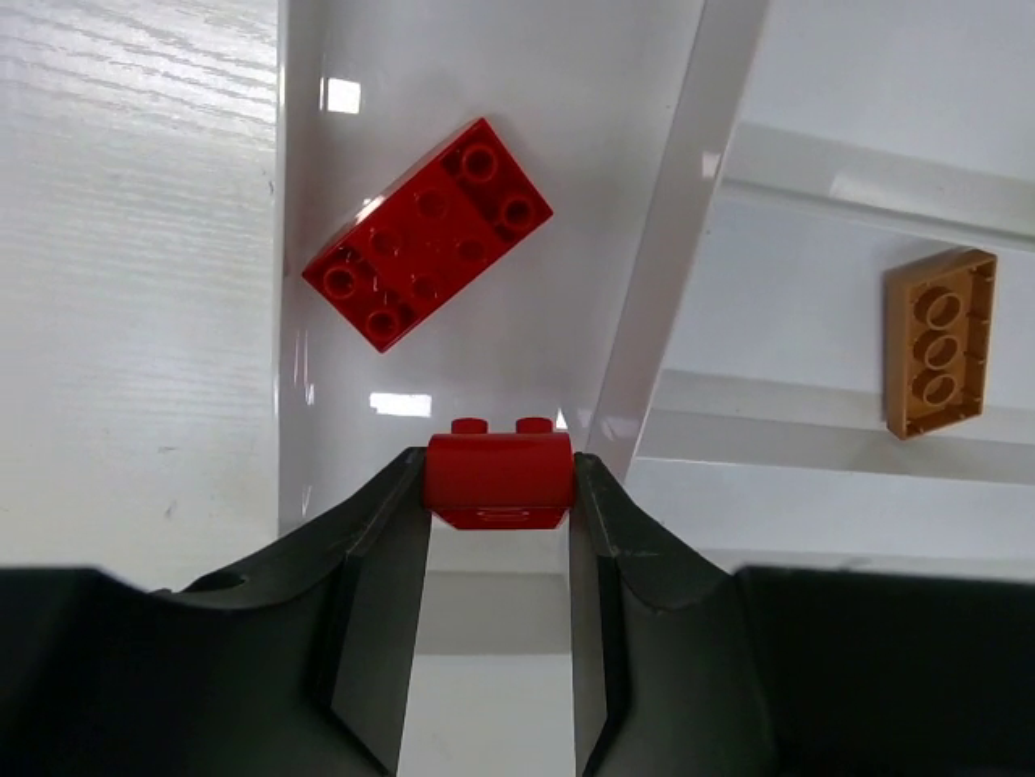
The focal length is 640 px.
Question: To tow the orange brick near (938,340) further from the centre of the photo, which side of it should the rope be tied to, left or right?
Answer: right

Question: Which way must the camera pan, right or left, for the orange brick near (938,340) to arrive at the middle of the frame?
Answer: right

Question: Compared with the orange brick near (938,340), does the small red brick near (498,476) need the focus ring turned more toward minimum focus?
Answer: yes

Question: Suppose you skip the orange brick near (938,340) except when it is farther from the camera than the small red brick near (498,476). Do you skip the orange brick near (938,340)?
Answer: no

